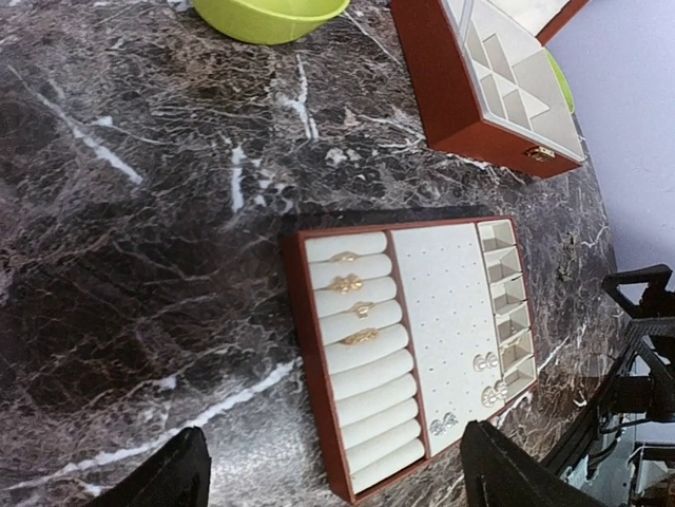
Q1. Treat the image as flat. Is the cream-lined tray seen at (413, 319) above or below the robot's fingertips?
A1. above

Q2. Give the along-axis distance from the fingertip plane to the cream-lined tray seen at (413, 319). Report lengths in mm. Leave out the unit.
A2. 115

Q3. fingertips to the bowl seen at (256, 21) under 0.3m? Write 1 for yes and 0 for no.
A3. 1

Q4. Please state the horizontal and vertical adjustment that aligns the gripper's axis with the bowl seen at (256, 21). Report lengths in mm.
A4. 43 left, then 136 up

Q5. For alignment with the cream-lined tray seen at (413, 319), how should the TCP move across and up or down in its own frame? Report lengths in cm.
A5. 4.8 right, then 3.4 down

